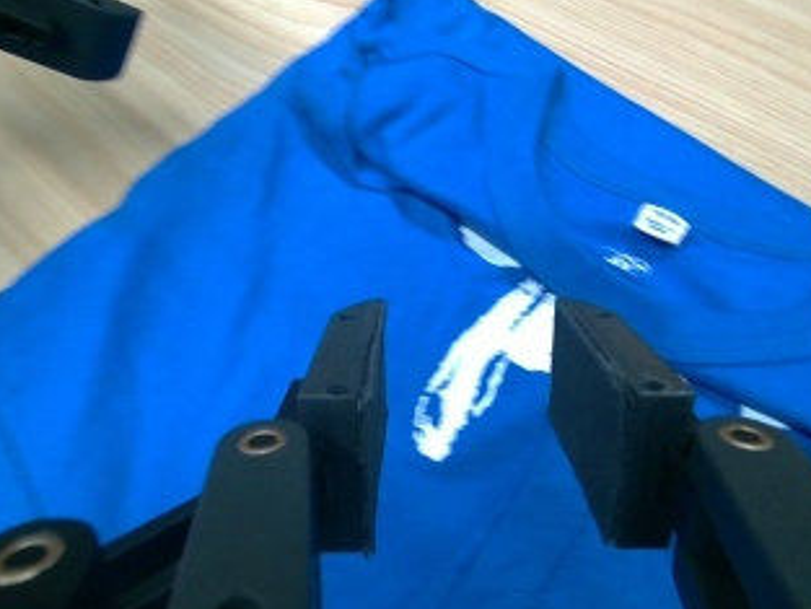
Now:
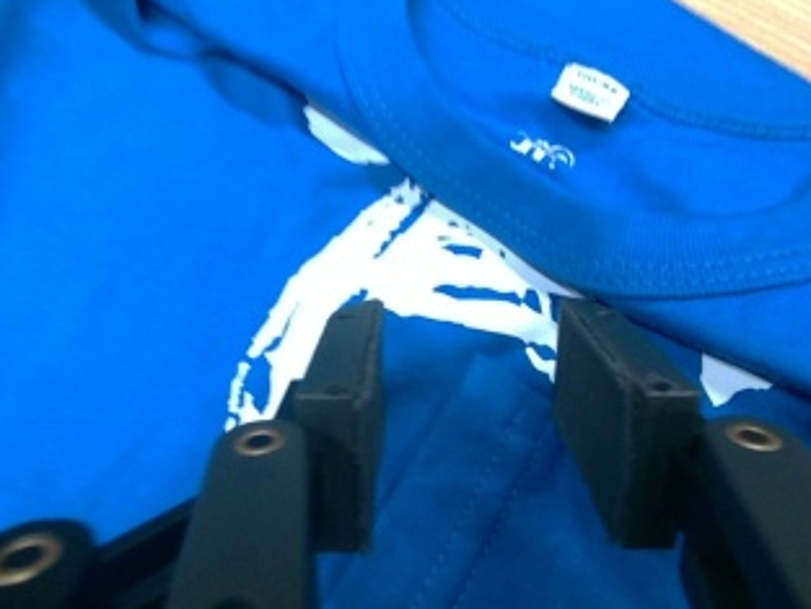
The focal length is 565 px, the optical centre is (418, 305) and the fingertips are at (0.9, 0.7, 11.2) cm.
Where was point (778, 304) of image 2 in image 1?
[792, 373]
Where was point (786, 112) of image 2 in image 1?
[802, 240]
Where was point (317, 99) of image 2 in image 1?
[470, 220]
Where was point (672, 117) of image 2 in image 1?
[720, 241]
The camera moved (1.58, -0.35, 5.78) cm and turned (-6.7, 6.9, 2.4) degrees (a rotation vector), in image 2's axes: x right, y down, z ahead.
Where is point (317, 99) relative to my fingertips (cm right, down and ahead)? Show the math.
Same point in image 1: (470, 220)
Lens distortion: small
Corrected for the turn = (470, 220) rotated by (6.7, -6.9, -2.4) degrees = (397, 151)
Shift in x = 397 - 317 = 80 px
Pixels from centre = 397 - 418 = -21 px
Depth = (focal length · move right - pixels from centre · move ahead) / shift = (565 · 1.58 - (-21) · 5.78) / 80 = (892.7 - (-121.38)) / 80 = 1014.08 / 80 = 12.7 cm
Right of the camera = (x - centre x) · depth / focal length = (317 - 418) · 12.7 / 565 = -2.3 cm
Down from the camera = (y - centre y) · depth / focal length = (99 - 305) · 12.7 / 565 = -4.6 cm
From the fingertips = (right, down, depth) - fingertips = (-2.3, -4.6, 12.7) - (0.9, 0.7, 11.2) = (-3.2, -5.3, 1.5) cm
Is that point where the fingertips would close? no
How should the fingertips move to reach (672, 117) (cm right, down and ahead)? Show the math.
Same point in image 1: (720, 241)
Lens distortion: small
Corrected for the turn = (720, 241) rotated by (6.7, -6.9, -2.4) degrees = (638, 167)
Shift in y = 167 - 117 = 50 px
Pixels from centre = 167 - 305 = -138 px
Depth = (focal length · move down - pixels from centre · move ahead) / shift = (565 · (-0.35) - (-138) · 5.78) / 50 = (-197.75 - (-797.64)) / 50 = 599.89 / 50 = 12.0 cm
Right of the camera = (x - centre x) · depth / focal length = (672 - 418) · 12.0 / 565 = 5.4 cm
Down from the camera = (y - centre y) · depth / focal length = (117 - 305) · 12.0 / 565 = -4.0 cm
From the fingertips = (right, down, depth) - fingertips = (5.4, -4.0, 12.0) - (0.9, 0.7, 11.2) = (4.5, -4.7, 0.8) cm
Is that point where the fingertips would close? no
